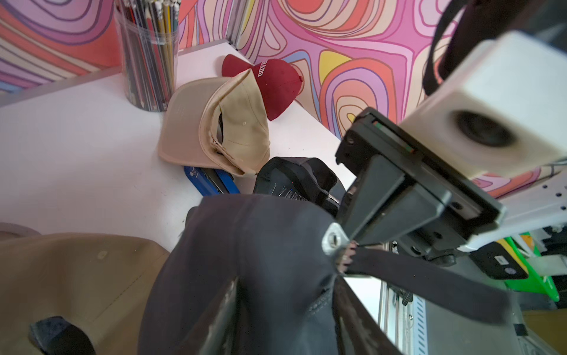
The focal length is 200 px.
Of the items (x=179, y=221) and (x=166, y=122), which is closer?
(x=179, y=221)

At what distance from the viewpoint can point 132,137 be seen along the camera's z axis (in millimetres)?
354

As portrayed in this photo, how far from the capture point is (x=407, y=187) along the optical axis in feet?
0.373

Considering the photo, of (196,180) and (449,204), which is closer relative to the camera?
(449,204)

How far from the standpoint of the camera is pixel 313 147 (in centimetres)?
58.3

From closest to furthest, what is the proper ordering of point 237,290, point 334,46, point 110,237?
point 237,290, point 110,237, point 334,46

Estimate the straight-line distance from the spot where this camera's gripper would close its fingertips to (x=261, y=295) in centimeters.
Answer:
1.4

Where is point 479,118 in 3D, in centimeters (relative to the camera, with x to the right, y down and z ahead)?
(6.1, -1.6, 6.2)

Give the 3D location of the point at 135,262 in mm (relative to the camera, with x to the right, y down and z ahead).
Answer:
(-186, 103, 248)

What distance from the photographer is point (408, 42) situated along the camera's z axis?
0.514 metres

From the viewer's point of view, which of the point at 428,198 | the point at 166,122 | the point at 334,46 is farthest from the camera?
the point at 334,46

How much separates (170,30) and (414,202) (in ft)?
1.258

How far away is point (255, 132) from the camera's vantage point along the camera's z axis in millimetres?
452

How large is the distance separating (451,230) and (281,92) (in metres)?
0.479

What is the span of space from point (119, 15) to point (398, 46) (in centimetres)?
59.9

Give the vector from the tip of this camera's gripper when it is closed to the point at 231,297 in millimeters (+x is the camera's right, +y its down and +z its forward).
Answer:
(-22, -4, -15)

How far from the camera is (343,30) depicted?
56.1 centimetres

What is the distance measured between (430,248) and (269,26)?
0.723m

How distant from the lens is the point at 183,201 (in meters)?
0.339

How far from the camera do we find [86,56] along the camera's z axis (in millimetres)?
372

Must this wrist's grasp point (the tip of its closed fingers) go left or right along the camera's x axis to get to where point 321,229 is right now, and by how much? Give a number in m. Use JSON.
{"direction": "right", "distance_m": 0.018}

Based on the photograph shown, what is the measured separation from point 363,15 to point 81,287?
728mm

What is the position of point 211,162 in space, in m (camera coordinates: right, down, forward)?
(-0.122, -0.019, 0.333)

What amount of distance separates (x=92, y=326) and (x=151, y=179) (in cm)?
18.9

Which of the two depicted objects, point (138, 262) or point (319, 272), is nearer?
point (319, 272)

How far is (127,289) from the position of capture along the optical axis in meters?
0.237

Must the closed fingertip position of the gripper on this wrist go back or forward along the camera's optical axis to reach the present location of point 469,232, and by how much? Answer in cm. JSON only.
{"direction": "forward", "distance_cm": 2.4}
